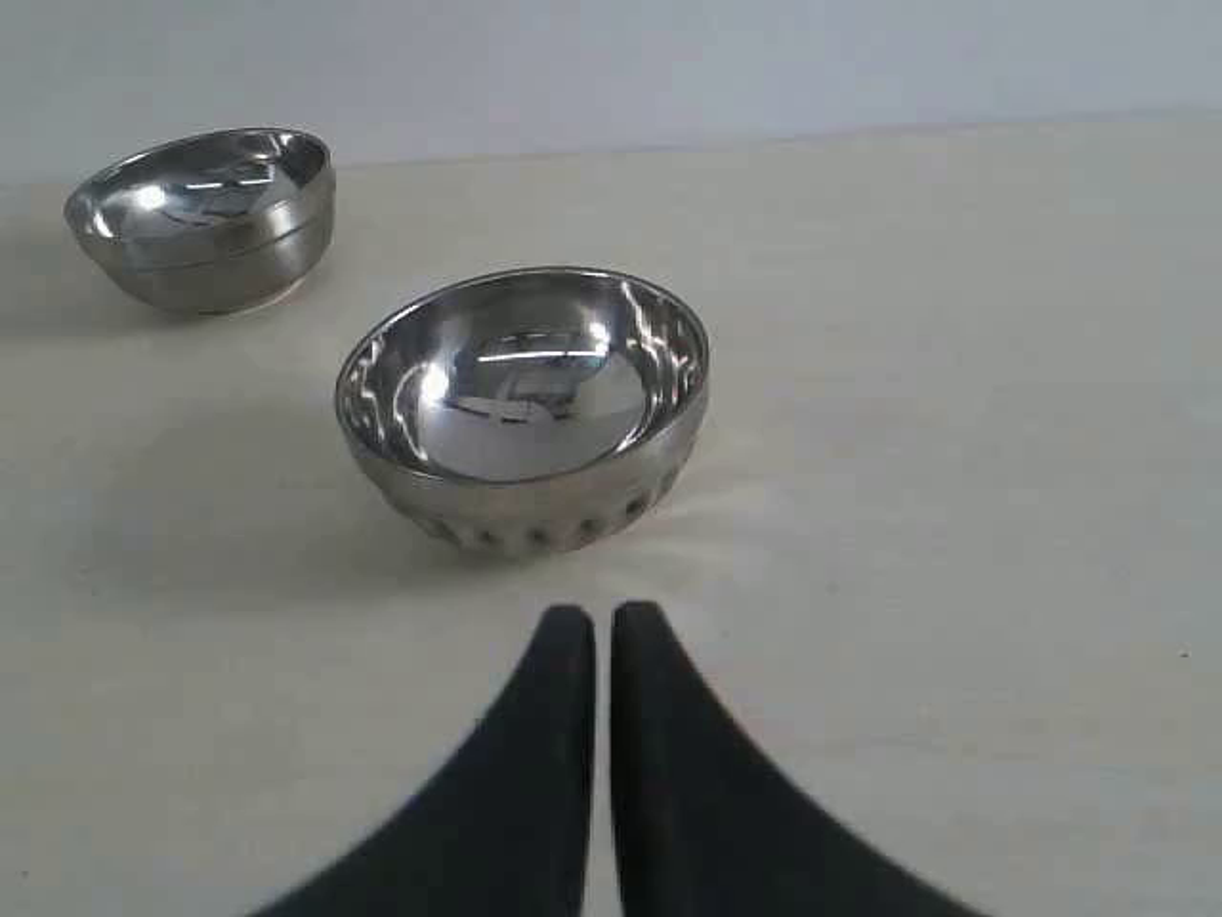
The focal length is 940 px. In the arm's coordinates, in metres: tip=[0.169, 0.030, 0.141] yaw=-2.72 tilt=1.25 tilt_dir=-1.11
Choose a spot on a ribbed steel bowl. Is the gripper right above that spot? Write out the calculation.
Ribbed steel bowl: pixel (520, 407)
Spot straight below the gripper: below the image
Offset right in the image: about -0.045 m
Offset up in the image: about 0.213 m
Image right, in the arm's axes = (cos(yaw), sin(yaw)) = (cos(-2.72), sin(-2.72)) = (-0.912, -0.409)
Image up, in the arm's axes = (-sin(yaw), cos(yaw)) = (0.409, -0.912)
Move = offset right * image right + offset up * image up = -0.045 * (-0.912, -0.409) + 0.213 * (0.409, -0.912) = (0.128, -0.176) m
New position = tip + move = (0.169, 0.030) + (0.128, -0.176) = (0.297, -0.146) m
Distance to move = sqrt(0.128^2 + (-0.176)^2) = 0.218 m
Lined up (within 0.02 m)? 0.218 >= 0.02, so no
